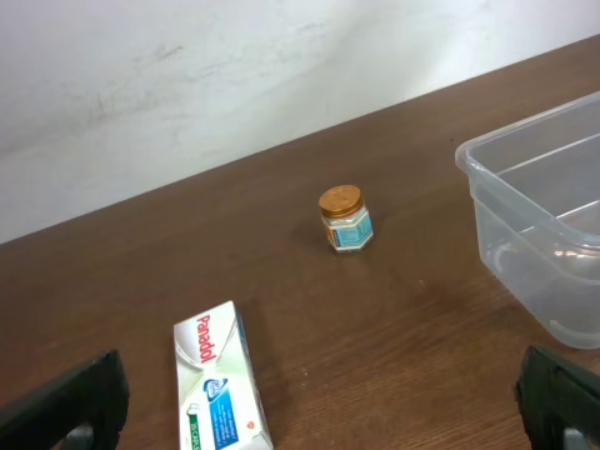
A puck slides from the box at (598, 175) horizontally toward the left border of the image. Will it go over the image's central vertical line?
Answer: Yes
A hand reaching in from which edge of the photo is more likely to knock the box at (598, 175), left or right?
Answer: Right
